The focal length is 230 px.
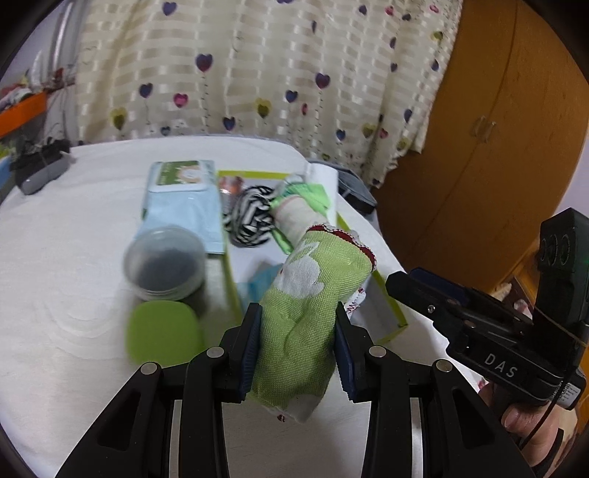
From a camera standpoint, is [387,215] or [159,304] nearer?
[159,304]

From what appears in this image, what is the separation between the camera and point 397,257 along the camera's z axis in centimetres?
104.9

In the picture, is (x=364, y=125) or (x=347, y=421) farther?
(x=364, y=125)

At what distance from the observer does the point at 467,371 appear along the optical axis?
0.196 meters

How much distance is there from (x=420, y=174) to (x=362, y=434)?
1.006m

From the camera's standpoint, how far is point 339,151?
0.876 meters

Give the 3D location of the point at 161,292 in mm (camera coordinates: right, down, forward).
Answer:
(-86, 27, 128)

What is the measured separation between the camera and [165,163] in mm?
238

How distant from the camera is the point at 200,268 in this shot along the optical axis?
0.154 metres

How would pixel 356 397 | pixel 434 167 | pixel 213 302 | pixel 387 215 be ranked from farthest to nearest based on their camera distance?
pixel 387 215, pixel 434 167, pixel 213 302, pixel 356 397

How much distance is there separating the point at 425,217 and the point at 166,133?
1.045 metres

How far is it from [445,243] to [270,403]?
96.1 cm

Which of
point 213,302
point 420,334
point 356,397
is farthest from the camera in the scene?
point 420,334

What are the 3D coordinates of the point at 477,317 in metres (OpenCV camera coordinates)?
(0.098, 0.036, 0.088)

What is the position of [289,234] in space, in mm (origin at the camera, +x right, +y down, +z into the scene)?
(-5, -17, 240)

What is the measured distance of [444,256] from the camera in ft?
2.643

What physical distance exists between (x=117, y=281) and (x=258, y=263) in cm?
15.6

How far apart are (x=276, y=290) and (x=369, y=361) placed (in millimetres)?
63

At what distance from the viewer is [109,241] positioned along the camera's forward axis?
0.205m

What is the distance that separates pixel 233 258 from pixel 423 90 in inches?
38.89

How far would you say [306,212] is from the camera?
0.252 m

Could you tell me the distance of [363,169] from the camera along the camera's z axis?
1.006 meters
